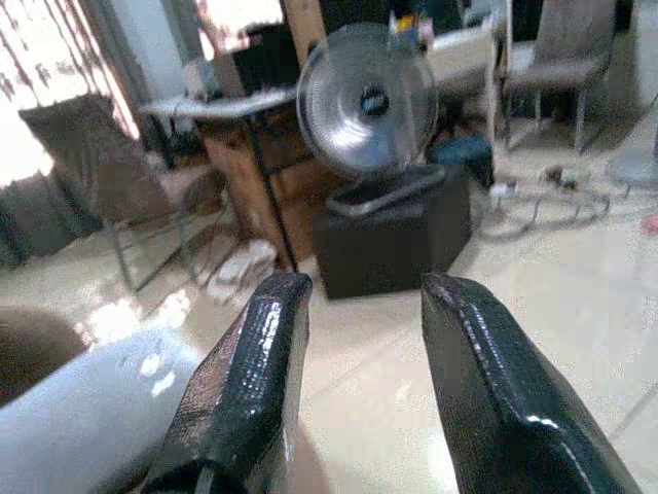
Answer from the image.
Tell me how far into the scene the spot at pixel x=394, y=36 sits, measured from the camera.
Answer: 1210 millimeters
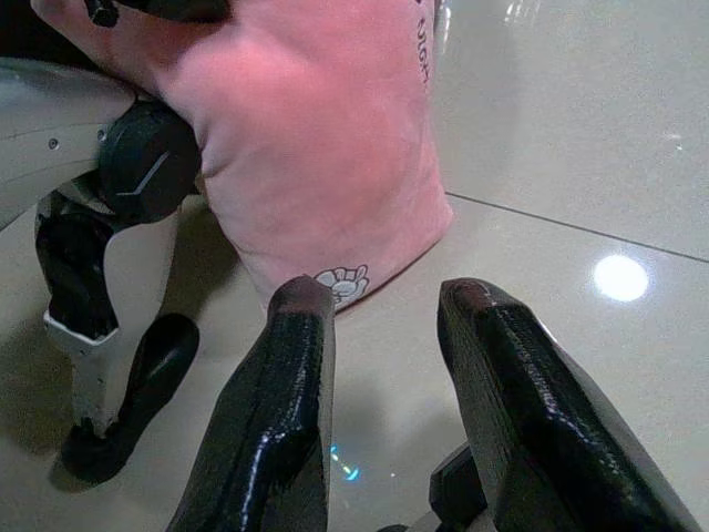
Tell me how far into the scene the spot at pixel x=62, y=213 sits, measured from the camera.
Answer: 327 millimeters
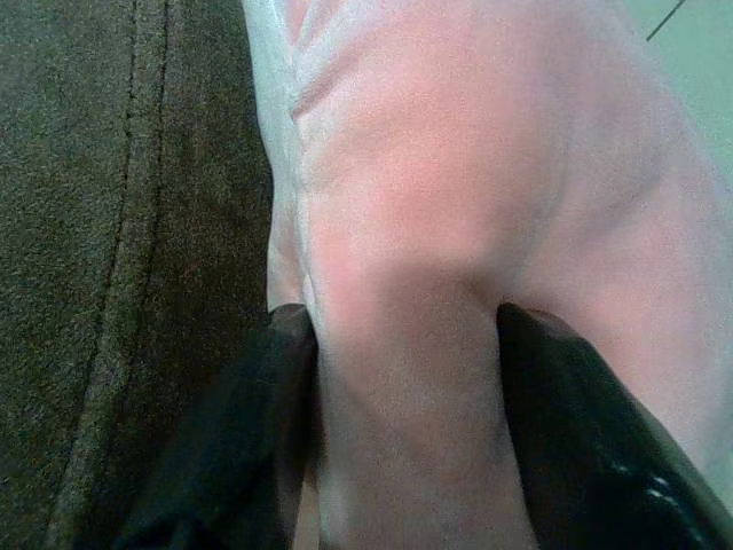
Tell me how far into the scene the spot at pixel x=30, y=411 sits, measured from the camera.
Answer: 88 millimeters
